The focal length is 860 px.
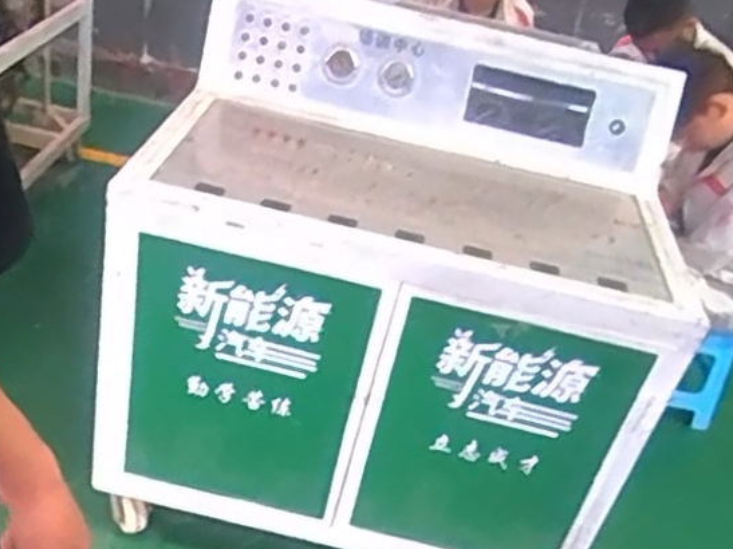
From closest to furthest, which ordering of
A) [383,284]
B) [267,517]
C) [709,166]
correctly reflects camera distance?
[383,284]
[267,517]
[709,166]

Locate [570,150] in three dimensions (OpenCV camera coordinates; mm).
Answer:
(448, -269, 1943)

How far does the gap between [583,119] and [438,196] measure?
0.450 meters

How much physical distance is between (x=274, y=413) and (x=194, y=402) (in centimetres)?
15.8

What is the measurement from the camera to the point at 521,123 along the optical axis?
1.991 metres

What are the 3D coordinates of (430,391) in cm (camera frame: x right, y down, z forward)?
(12.2, 22.4, 162.1)

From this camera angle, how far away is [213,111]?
1.849 metres

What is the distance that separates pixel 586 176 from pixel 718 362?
928 mm

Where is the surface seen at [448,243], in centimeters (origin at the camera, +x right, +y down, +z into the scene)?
(14.5, -5.4, 154.4)

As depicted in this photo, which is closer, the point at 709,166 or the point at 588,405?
the point at 588,405

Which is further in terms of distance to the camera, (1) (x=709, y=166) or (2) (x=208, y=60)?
(1) (x=709, y=166)

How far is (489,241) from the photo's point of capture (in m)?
1.584

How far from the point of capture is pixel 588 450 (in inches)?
64.23

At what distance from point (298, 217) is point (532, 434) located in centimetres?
61.2

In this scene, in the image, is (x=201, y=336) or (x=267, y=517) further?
(x=267, y=517)

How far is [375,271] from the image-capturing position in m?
1.509

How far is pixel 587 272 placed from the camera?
155.5cm

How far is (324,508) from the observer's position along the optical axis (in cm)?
175.6

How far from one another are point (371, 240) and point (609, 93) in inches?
30.10

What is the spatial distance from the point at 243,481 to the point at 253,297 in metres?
0.432

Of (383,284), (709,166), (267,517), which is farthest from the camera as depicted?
(709,166)

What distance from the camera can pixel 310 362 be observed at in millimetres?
1608

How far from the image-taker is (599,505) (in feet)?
5.526
